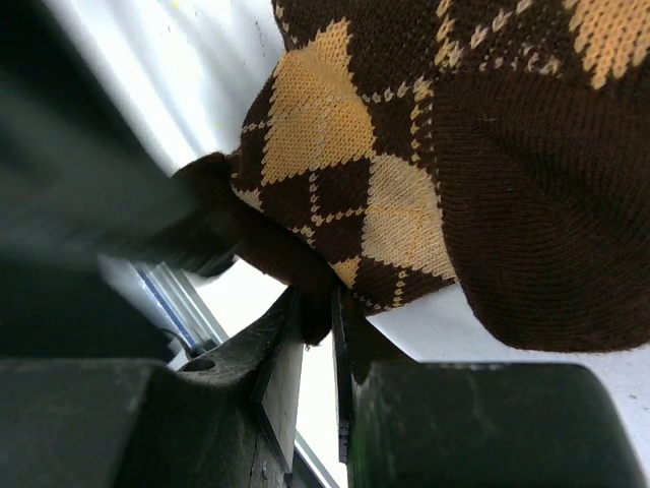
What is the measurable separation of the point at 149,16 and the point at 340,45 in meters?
0.108

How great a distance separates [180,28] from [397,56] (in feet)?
0.334

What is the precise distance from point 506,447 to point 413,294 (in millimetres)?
84

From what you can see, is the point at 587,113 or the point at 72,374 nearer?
the point at 72,374

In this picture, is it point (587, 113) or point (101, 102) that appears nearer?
point (587, 113)

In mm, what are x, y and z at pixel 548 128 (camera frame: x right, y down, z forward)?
(32, -17, 58)

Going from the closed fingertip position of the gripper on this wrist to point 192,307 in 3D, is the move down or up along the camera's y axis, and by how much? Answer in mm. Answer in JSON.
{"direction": "down", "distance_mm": 30}

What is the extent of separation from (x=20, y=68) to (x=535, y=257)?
10.1cm

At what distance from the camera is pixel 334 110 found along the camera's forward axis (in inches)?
3.86

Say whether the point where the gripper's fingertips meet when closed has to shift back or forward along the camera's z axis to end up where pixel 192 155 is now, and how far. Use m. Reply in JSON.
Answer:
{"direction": "forward", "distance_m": 0.032}

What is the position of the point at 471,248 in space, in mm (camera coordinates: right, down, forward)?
(25, 1, 72)

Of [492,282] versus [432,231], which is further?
[432,231]

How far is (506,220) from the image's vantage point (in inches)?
2.64

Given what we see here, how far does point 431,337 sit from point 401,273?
0.114 ft

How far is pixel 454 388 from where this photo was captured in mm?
33

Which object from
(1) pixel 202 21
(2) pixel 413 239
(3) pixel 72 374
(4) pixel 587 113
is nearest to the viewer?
(3) pixel 72 374

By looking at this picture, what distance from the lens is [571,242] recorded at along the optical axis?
6.2cm

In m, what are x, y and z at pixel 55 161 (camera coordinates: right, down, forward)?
(-0.049, -0.014, 0.069)

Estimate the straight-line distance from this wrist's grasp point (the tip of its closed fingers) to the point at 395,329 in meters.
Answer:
0.031

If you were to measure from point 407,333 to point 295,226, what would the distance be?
57mm

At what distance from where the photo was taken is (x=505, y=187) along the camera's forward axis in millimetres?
66

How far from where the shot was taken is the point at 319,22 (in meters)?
0.082

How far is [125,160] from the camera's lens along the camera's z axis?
0.258 feet

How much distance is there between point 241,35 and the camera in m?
0.122

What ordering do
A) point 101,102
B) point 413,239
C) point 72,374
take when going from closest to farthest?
point 72,374
point 101,102
point 413,239

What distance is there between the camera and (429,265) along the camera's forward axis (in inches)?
4.16

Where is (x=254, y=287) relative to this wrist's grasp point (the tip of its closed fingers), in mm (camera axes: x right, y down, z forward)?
(-36, 5, 60)
